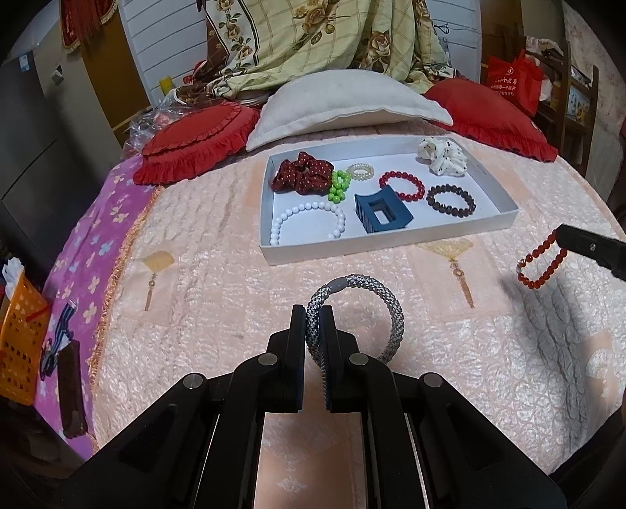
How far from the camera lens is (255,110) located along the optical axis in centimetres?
49.2

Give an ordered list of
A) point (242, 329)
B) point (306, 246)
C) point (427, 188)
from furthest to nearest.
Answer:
point (427, 188) > point (306, 246) > point (242, 329)

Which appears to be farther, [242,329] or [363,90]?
[363,90]

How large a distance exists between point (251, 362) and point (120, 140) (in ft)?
5.222

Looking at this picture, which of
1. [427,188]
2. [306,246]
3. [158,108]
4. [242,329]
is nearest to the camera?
[242,329]

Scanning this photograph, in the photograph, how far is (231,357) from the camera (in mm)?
208

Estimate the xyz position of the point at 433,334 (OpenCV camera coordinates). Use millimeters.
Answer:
(113, 71, 192)

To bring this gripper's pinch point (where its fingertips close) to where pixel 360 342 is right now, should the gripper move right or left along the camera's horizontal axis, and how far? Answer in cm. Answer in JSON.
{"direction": "right", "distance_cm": 4.5}

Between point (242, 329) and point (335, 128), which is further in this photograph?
point (335, 128)

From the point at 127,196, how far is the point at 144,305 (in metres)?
0.407

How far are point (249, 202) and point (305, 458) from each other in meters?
0.329

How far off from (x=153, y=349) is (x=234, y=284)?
0.127m

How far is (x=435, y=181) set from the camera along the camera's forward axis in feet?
1.047

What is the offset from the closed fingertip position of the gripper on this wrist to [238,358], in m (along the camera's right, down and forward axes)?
(-0.067, 0.061, 0.076)

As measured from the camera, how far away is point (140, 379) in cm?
19.6

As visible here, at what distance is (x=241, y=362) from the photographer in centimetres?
20.4

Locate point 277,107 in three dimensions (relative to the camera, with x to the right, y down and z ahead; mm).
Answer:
(-66, -309, 428)

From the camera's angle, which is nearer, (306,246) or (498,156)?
(306,246)

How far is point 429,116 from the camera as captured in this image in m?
0.369

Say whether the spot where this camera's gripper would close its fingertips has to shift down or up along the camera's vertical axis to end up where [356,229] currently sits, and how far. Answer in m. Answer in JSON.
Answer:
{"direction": "up", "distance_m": 0.067}

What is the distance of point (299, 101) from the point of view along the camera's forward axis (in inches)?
16.34

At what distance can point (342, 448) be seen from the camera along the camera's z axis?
145mm

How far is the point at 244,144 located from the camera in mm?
441

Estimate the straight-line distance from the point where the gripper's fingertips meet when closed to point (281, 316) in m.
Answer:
0.105

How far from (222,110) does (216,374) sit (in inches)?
21.17

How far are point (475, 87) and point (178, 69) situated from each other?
1.227 m

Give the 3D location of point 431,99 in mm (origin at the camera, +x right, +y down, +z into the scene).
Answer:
(332, -429, 494)
